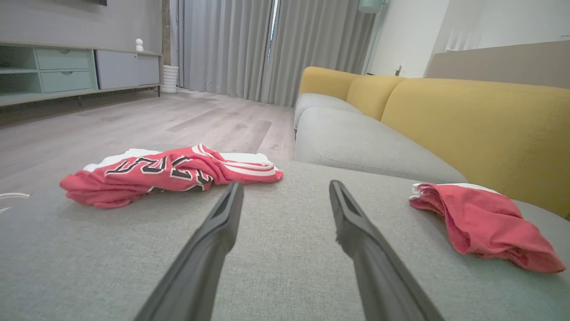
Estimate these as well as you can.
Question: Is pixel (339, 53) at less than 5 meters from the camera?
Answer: Yes

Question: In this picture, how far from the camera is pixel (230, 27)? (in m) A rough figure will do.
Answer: Roughly 3.3 meters

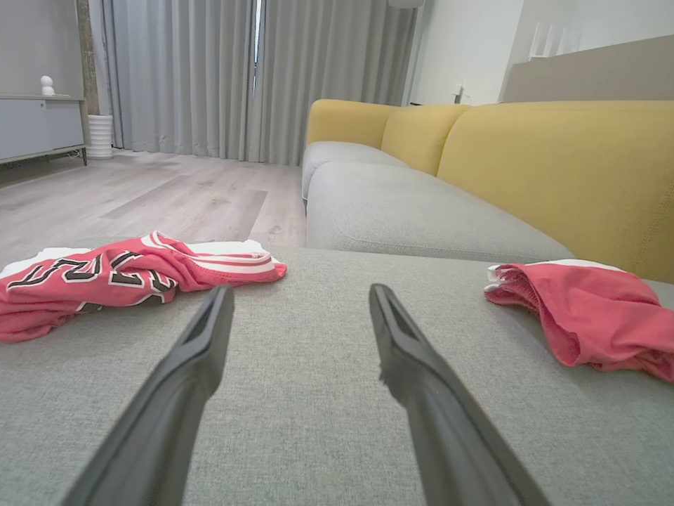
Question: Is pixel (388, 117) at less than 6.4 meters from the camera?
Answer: Yes

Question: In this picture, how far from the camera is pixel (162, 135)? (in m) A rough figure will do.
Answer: Roughly 3.5 meters

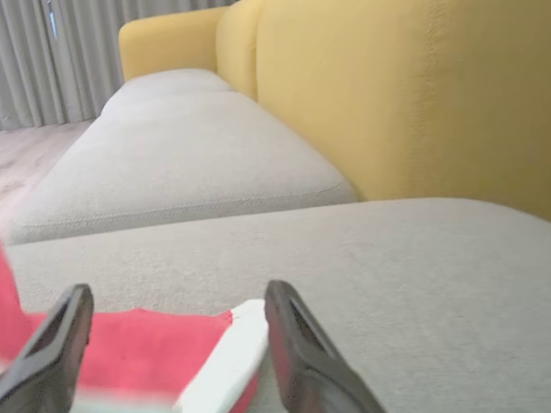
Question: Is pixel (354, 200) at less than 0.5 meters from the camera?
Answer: No

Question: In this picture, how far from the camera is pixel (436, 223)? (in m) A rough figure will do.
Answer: Roughly 0.4 meters

